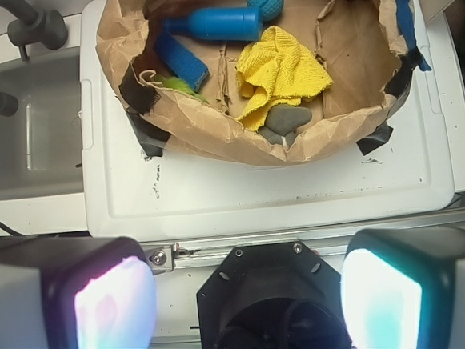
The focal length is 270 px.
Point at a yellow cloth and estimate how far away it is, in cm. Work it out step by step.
Location: (282, 71)
Opposite edges: (240, 95), (309, 51)
Size in the image = sqrt((309 - 240)^2 + (95 - 51)^2) = 82 px
Actual size ≈ 8.5 cm
Distance = focal length * actual size / size in the image = 270 * 8.5 / 82 = 28.0 cm
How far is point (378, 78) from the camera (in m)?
0.27
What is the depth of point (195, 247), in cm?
28.1
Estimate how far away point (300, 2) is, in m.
0.29
